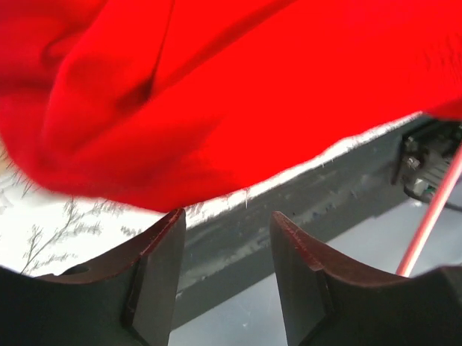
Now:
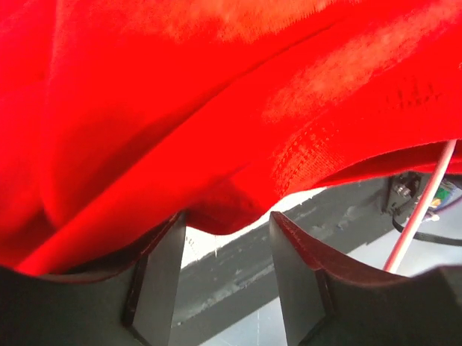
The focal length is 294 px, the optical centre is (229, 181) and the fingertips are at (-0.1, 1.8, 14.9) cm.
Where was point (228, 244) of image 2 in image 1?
[257, 198]
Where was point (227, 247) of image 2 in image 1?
[255, 200]
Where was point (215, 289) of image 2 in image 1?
[239, 246]
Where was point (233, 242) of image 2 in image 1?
[261, 196]
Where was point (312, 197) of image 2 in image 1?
[332, 159]
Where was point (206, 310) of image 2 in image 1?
[228, 267]
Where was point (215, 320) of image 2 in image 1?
[235, 279]
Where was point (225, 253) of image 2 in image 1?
[251, 208]
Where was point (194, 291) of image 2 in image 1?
[219, 246]
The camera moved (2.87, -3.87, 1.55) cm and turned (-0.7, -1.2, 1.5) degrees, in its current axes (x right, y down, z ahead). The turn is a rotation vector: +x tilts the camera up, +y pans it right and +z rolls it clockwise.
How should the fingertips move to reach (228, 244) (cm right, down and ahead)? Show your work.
Same point in image 1: (257, 198)
Lens distortion: small
Corrected for the turn = (257, 198) rotated by (0.7, 1.2, -1.5) degrees = (264, 194)
Parallax in y = 194 − 244 = -50 px
Pixels from centre = 194 − 181 = 13 px
Depth = (focal length × move down − pixels from centre × move ahead) / parallax = (294 × (-3.87) − 13 × 1.55) / (-50) = (-1137.78 − 20.15) / (-50) = -1157.93 / (-50) = 23.2 cm
Right of the camera = (x − centre x) × depth / focal length = (228 − 229) × 23.2 / 294 = -0.1 cm
Down from the camera = (y − centre y) × depth / focal length = (244 − 181) × 23.2 / 294 = 5.0 cm
From the fingertips = (right, down, depth) − fingertips = (-0.1, 5.0, 23.2) − (-0.1, 1.8, 14.9) = (0.0, 3.2, 8.3) cm
Between the fingers? no
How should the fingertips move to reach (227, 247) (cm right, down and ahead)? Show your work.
Same point in image 1: (255, 200)
Lens distortion: small
Corrected for the turn = (255, 200) rotated by (0.7, 1.2, -1.5) degrees = (262, 196)
Parallax in y = 196 − 247 = -51 px
Pixels from centre = 196 − 181 = 15 px
Depth = (focal length × move down − pixels from centre × move ahead) / parallax = (294 × (-3.87) − 15 × 1.55) / (-51) = (-1137.78 − 23.25) / (-51) = -1161.03 / (-51) = 22.8 cm
Right of the camera = (x − centre x) × depth / focal length = (227 − 229) × 22.8 / 294 = -0.2 cm
Down from the camera = (y − centre y) × depth / focal length = (247 − 181) × 22.8 / 294 = 5.1 cm
From the fingertips = (right, down, depth) − fingertips = (-0.2, 5.1, 22.8) − (-0.1, 1.8, 14.9) = (-0.1, 3.3, 7.9) cm
Between the fingers? no
